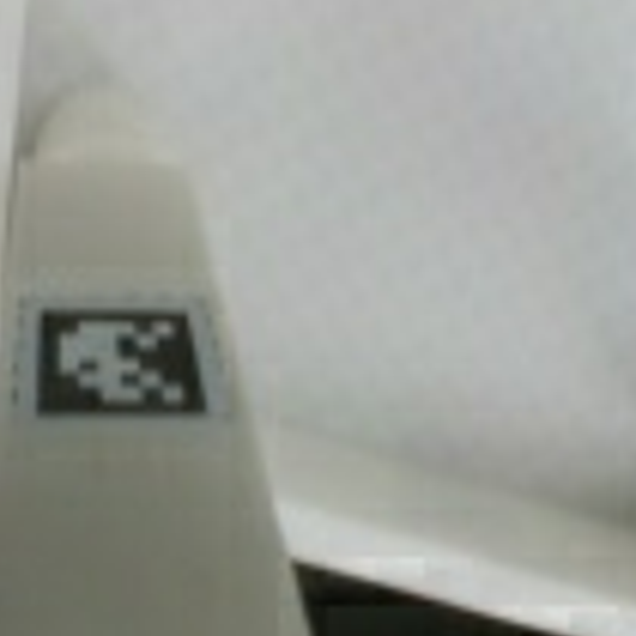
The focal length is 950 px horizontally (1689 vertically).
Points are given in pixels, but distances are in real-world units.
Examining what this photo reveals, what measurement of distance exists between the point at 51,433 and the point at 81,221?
0.152ft

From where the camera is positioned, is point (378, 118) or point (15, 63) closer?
point (15, 63)

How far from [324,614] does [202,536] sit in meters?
0.144

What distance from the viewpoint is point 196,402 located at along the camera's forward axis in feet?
0.364

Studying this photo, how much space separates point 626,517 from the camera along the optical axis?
0.245 meters

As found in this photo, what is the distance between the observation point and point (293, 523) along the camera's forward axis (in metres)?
0.196

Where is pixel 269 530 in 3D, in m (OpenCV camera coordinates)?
(-0.005, 0.012, 0.095)

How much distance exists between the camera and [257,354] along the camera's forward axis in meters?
0.216

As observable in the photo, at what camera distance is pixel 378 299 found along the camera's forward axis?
8.66 inches

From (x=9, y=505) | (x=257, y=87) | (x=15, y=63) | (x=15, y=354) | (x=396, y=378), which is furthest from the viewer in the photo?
(x=396, y=378)

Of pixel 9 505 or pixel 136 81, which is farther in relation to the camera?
pixel 136 81

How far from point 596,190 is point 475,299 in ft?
0.099

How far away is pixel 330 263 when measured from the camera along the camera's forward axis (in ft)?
0.708

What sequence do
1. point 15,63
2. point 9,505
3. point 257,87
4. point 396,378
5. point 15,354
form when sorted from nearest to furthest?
point 9,505 → point 15,354 → point 15,63 → point 257,87 → point 396,378

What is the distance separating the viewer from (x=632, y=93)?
0.735 feet

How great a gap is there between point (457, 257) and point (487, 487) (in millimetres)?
34

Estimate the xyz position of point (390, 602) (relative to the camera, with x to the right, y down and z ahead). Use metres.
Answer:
(0.017, 0.039, 0.237)

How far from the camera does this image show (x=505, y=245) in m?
0.225

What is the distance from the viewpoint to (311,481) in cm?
20.8

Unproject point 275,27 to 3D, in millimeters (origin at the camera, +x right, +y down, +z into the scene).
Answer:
(-9, -35, 203)

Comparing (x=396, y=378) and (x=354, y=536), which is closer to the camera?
(x=354, y=536)

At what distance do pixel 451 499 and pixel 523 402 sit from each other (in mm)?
23

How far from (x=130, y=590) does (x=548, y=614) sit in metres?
0.146
